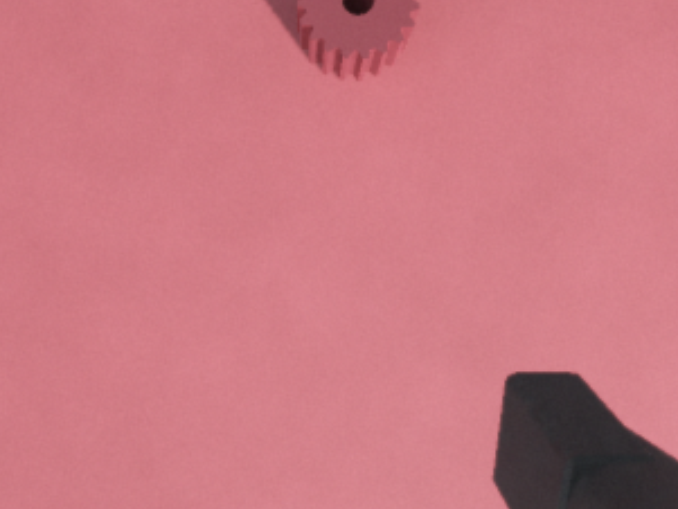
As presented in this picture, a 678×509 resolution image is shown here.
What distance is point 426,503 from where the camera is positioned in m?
0.202

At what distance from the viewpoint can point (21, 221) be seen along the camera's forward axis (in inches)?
7.93

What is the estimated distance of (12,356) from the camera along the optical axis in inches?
7.86

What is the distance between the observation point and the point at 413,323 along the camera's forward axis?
204 millimetres

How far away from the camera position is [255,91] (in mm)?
206

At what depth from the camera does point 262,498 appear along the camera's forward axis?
0.201 meters

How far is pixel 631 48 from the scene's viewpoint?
0.690 ft

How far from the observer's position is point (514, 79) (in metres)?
0.209

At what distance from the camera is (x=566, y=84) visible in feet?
0.686
